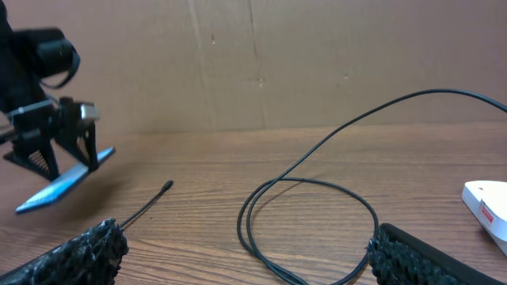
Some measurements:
Looking at this frame, how far are the fingertips from the white adapter in centimeters? 35.4 cm.
